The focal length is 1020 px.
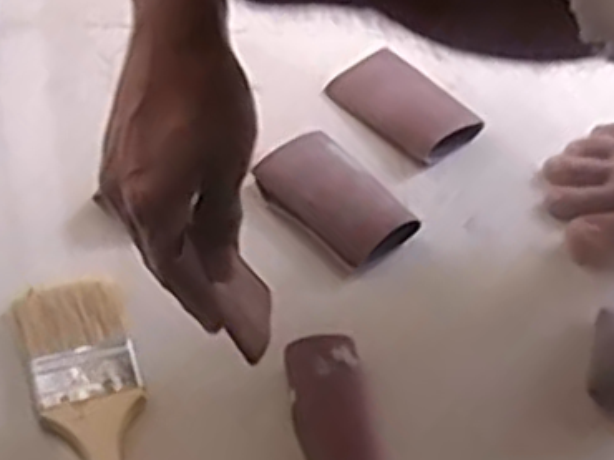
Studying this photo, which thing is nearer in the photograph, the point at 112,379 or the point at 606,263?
the point at 112,379

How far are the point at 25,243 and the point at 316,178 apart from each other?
0.189 meters

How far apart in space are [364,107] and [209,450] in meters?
0.278

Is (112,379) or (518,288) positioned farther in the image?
(518,288)

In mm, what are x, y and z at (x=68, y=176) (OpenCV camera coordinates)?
(-157, -35, 664)

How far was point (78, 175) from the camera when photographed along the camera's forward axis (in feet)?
2.181

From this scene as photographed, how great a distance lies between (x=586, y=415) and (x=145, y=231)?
275 mm

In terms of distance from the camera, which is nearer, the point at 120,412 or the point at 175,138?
the point at 175,138

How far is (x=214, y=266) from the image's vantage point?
48.5 cm

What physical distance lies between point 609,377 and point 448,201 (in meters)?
0.159

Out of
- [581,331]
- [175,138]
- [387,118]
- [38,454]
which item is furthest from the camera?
[387,118]

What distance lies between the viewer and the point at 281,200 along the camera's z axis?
2.132 feet

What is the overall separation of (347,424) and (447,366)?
78 millimetres

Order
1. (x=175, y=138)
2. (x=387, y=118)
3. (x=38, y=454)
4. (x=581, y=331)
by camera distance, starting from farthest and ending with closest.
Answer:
(x=387, y=118) > (x=581, y=331) > (x=38, y=454) > (x=175, y=138)

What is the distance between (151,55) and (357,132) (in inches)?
10.84

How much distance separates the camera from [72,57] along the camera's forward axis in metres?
0.740

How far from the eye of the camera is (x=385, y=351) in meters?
0.604

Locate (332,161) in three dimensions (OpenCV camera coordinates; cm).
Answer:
(1.6, -4.4, 66.8)

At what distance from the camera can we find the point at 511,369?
1.963 ft

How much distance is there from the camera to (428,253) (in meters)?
0.651

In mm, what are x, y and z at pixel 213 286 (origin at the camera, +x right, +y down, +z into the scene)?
(-45, 27, 493)

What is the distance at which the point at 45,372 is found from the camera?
0.550m

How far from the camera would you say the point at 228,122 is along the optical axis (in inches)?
17.43
